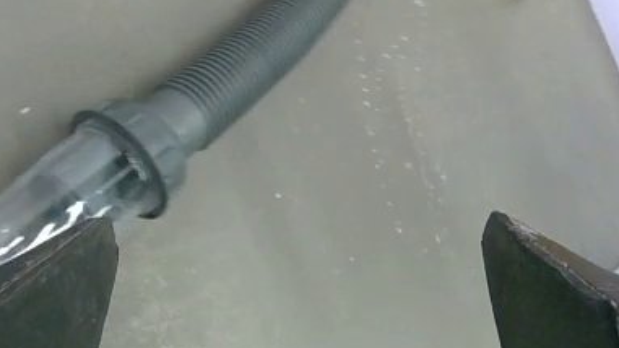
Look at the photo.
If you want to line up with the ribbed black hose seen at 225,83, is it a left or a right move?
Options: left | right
left
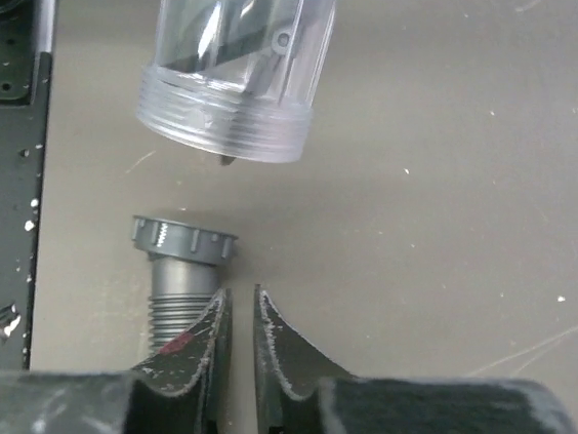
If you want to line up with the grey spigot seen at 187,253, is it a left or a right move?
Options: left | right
left
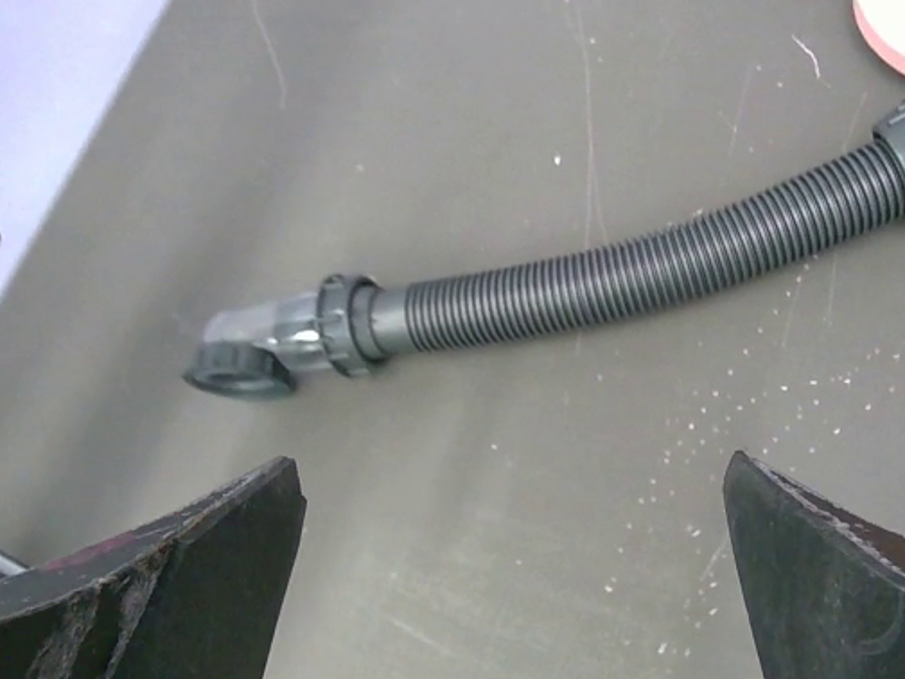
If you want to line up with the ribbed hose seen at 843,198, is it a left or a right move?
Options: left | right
right
